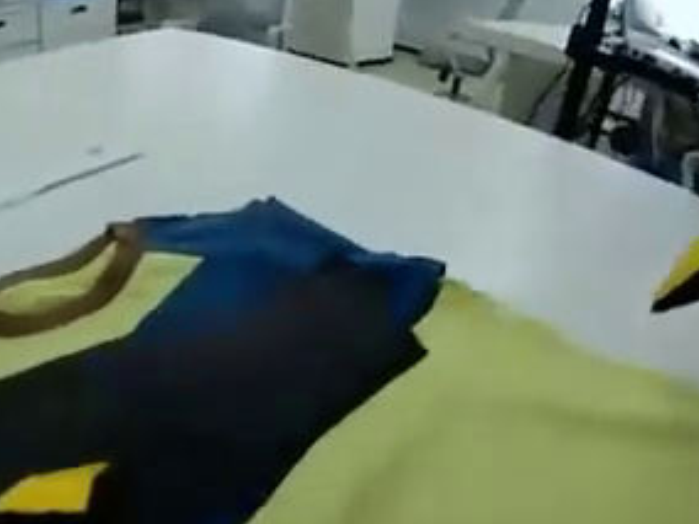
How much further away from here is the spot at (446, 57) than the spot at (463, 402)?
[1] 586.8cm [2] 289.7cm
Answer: [2] 289.7cm
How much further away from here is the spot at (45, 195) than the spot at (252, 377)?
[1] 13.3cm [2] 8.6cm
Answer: [1] 13.3cm
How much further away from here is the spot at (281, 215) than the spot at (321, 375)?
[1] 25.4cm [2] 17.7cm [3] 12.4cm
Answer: [3] 12.4cm
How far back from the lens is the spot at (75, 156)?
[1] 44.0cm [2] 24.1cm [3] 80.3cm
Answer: [1] 44.0cm
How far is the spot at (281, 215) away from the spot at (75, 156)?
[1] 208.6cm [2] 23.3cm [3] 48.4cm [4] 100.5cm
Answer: [2] 23.3cm
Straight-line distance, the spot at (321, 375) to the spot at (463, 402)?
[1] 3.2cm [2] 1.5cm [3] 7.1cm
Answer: [3] 7.1cm
